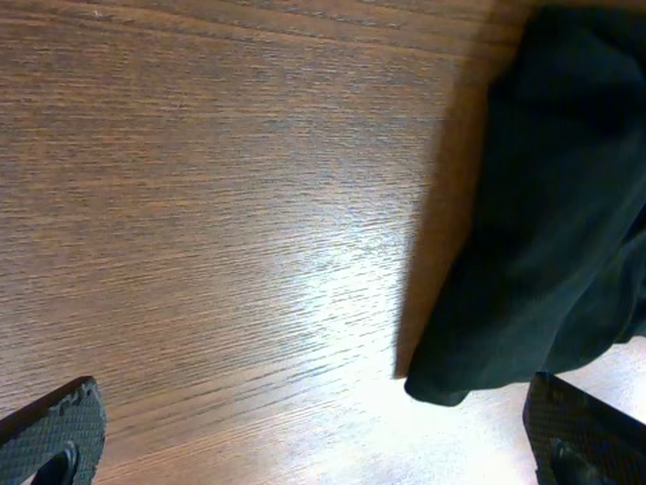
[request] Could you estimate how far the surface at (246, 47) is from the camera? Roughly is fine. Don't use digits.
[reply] one hundred thirty-eight millimetres
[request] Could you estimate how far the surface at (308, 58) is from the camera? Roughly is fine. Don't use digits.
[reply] one hundred forty-nine millimetres
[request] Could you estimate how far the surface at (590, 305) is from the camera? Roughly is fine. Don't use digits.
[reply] two hundred eighty-nine millimetres
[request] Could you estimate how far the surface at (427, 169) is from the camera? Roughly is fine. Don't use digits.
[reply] one hundred ninety-five millimetres
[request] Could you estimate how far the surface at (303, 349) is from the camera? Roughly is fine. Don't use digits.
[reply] two hundred twelve millimetres
